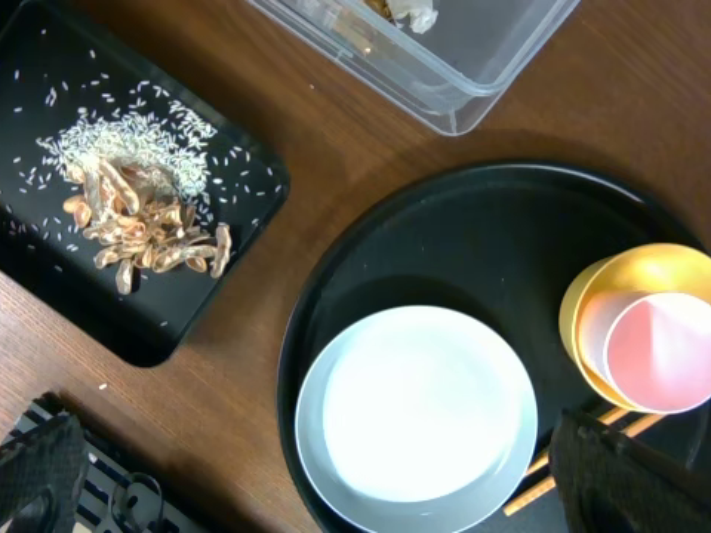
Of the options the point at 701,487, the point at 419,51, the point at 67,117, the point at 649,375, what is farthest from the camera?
the point at 67,117

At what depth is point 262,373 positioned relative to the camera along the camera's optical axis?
1.278 ft

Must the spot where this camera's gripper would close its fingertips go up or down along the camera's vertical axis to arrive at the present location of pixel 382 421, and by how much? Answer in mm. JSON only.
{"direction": "down", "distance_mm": 92}

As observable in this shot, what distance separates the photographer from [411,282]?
0.39 m

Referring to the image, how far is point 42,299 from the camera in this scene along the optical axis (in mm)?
348

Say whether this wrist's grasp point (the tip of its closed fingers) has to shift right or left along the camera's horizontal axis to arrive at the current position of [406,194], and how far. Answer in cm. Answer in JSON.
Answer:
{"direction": "right", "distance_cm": 4.6}

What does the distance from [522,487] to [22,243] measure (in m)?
0.46

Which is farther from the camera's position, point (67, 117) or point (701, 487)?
point (67, 117)

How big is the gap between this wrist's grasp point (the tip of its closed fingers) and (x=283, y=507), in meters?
0.35

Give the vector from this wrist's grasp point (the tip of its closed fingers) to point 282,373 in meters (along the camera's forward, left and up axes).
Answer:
(0.278, 0.051, -0.050)

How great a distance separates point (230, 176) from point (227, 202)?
2.0cm

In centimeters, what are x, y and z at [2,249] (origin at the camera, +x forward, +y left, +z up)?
(36.6, 28.4, 1.4)

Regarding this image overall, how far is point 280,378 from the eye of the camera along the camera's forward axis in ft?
1.22

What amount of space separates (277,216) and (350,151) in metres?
0.08

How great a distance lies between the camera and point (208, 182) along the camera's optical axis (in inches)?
14.67

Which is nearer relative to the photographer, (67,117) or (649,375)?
(649,375)

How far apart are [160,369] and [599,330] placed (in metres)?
0.33

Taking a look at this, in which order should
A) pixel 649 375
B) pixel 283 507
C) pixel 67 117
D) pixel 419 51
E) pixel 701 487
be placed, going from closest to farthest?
pixel 701 487 < pixel 419 51 < pixel 649 375 < pixel 67 117 < pixel 283 507

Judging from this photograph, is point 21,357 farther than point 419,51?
Yes

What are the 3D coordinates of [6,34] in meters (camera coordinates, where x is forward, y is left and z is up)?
(0.356, 0.273, 0.182)

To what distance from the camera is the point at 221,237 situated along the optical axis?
374 millimetres

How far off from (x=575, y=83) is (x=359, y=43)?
174 millimetres

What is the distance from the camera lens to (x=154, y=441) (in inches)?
15.32

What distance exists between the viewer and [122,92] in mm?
363

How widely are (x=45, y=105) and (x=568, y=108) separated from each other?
0.41 meters

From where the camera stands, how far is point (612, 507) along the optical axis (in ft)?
0.27

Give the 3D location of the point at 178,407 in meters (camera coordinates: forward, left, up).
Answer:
(0.388, 0.147, -0.117)
